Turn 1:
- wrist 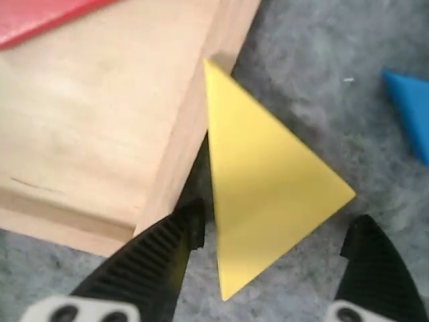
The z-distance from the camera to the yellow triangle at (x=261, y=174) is 3.9 inches.
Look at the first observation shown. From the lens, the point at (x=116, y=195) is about 4.5 inches away.
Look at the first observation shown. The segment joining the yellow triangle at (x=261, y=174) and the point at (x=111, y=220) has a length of 2.4 inches.
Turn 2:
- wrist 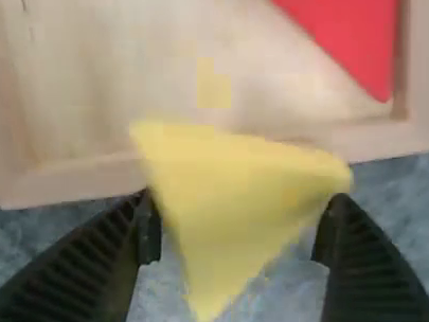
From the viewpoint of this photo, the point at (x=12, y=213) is 5.6 inches away.
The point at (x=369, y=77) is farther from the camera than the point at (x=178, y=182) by 1.0 inches.
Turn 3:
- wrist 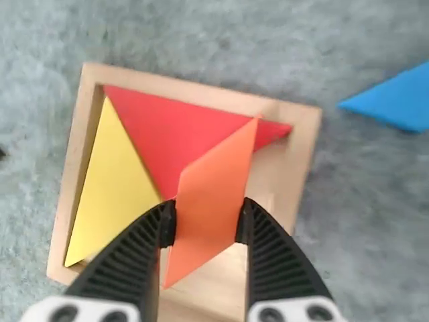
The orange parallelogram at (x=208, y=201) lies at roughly 4.5 inches from the camera.
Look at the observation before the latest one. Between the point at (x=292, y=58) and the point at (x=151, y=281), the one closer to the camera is the point at (x=292, y=58).
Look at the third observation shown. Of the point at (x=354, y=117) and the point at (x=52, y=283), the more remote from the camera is the point at (x=52, y=283).
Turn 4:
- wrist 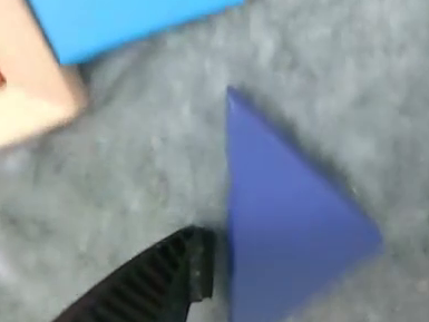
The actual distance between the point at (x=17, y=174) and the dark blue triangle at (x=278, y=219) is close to 2.2 inches.
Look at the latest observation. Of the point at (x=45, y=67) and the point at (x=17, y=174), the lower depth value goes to the point at (x=45, y=67).
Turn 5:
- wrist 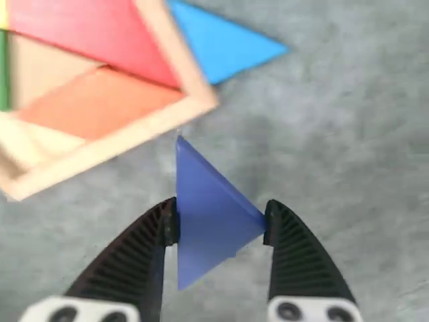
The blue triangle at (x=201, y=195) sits 4.4 inches from the camera.
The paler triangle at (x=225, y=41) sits 4.7 inches from the camera.
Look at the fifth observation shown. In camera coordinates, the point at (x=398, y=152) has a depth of 5.8 inches.
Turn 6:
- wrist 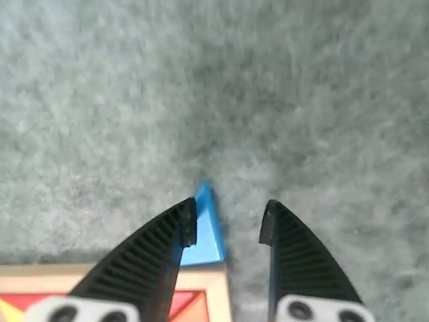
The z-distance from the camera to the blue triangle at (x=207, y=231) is 4.9 inches.
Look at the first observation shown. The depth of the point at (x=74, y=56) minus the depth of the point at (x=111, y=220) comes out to -1.0 inches.
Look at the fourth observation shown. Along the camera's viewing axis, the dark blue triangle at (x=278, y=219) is 4.3 inches out.
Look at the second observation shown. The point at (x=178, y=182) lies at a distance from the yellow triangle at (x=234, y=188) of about 0.5 inches.
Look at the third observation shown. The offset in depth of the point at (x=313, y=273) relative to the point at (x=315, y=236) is -2.1 inches.
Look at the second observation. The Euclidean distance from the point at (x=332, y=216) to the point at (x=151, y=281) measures 2.6 inches.
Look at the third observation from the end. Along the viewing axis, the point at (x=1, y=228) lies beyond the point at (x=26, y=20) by 1.1 inches.
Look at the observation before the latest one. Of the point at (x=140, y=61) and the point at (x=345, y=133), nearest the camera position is the point at (x=140, y=61).
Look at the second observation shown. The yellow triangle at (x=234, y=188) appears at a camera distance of 4.3 inches.
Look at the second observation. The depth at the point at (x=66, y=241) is 3.9 inches.
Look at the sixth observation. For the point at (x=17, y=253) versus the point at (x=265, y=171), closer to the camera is the point at (x=265, y=171).
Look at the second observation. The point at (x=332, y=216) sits 4.4 inches from the camera.
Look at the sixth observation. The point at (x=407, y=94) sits 4.4 inches from the camera.
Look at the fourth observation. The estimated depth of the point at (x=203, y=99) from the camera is 4.1 inches.
